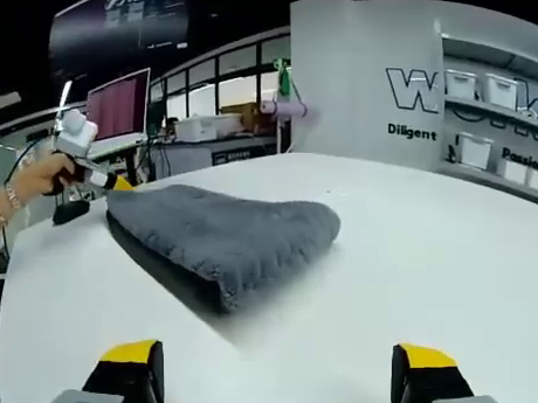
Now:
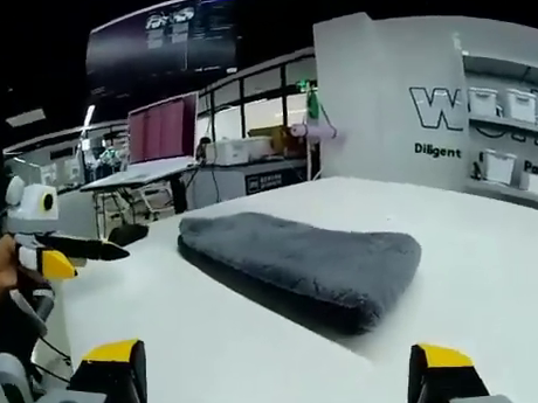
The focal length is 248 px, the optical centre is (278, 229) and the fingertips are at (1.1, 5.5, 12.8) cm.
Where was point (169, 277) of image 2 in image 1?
[90, 250]
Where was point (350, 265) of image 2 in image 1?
[240, 236]
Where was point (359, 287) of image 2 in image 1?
[221, 258]
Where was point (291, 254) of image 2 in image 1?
[189, 224]
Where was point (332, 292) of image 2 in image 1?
[193, 262]
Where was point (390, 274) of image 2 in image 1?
[274, 245]
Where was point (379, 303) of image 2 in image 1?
[239, 276]
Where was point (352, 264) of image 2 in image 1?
[243, 234]
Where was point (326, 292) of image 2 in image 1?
[189, 262]
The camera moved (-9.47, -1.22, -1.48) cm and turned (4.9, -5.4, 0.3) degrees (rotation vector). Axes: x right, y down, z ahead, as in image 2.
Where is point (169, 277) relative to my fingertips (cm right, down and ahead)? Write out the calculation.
In image 1: (90, 250)
Lens distortion: too large to triangulate
Estimated depth ≈ 32.6 cm
Right of the camera ≈ -15.6 cm
Down from the camera ≈ 6.8 cm
Offset = (right, down, depth) − fingertips = (-15.6, 6.8, 32.6) − (1.1, 5.5, 12.8) = (-16.7, 1.3, 19.8) cm
Between the fingers? no
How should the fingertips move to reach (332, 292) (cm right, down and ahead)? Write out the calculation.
In image 1: (193, 262)
Lens distortion: small
Corrected for the turn = (193, 262) rotated by (-4.9, 5.4, -0.3) degrees = (218, 283)
Disparity in x = 218 − 332 = -114 px
Pixels from centre = 218 − 278 = -60 px
Depth = (focal length × move right − pixels from centre × move ahead) / disparity = (248 × (-9.47) − (-60) × (-1.48)) / (-114) = (-2348.56 − 88.8) / (-114) = -2437.36 / (-114) = 21.4 cm
Right of the camera ≈ 4.9 cm
Down from the camera ≈ 5.7 cm
Offset = (right, down, depth) − fingertips = (4.9, 5.7, 21.4) − (1.1, 5.5, 12.8) = (3.8, 0.2, 8.6) cm
Between the fingers? no
